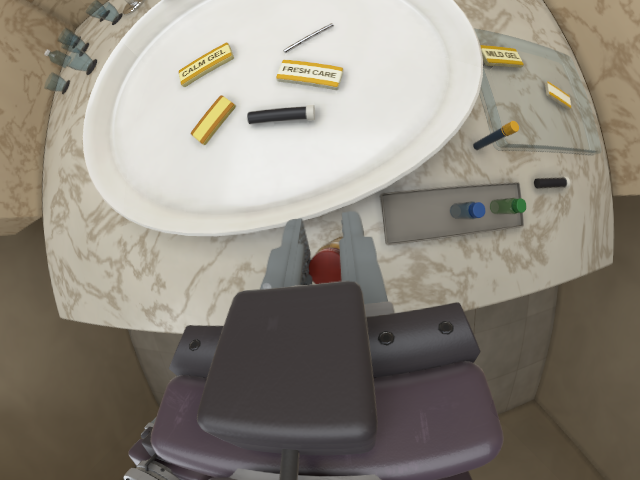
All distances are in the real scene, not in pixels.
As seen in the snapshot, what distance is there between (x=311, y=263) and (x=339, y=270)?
17mm

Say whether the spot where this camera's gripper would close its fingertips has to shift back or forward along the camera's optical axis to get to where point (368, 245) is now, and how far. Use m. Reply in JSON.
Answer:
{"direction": "back", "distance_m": 0.042}

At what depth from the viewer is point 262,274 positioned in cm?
45.5

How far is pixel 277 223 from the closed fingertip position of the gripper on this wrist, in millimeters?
206

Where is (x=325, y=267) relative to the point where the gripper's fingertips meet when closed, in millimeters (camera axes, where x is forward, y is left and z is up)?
(-11, 0, -20)

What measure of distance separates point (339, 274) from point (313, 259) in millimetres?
18

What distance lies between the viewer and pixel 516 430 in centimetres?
108.6

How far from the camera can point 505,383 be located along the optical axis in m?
1.31

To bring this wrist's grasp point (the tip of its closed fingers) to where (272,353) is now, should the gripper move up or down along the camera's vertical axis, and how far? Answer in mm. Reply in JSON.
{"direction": "down", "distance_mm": 25}

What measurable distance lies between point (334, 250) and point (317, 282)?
22mm

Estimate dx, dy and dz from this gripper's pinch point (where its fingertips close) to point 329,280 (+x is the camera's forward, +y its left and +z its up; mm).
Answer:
(-11, -2, -28)

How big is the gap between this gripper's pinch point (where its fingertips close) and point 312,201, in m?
0.24

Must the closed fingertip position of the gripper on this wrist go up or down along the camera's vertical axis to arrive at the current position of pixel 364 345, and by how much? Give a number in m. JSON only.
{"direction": "down", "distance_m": 0.023}

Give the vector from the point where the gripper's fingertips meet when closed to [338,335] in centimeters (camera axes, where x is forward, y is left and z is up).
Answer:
(-11.4, 0.0, -2.1)

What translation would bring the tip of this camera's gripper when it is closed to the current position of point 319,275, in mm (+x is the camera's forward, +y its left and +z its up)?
(-10, 4, -25)

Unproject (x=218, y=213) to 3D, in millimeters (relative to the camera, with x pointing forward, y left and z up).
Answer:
(433, 186, 49)

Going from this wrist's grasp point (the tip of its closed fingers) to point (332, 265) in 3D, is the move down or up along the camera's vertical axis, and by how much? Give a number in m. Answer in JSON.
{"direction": "down", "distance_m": 0.019}

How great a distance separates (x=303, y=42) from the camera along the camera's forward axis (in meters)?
0.39

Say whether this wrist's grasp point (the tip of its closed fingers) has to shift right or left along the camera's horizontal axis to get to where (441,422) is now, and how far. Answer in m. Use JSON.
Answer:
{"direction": "right", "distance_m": 0.024}

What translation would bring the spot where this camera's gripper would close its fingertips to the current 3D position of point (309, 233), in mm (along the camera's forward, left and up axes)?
(282, 22, 8)
